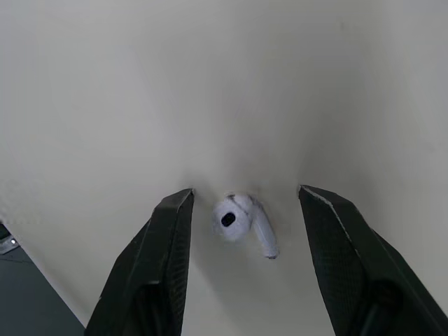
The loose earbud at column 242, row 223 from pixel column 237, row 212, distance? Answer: 0.5 centimeters
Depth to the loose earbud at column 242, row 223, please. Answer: 10.4 centimeters
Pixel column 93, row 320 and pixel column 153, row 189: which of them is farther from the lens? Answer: pixel column 153, row 189
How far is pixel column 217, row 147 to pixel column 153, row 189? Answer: 2.9 centimeters
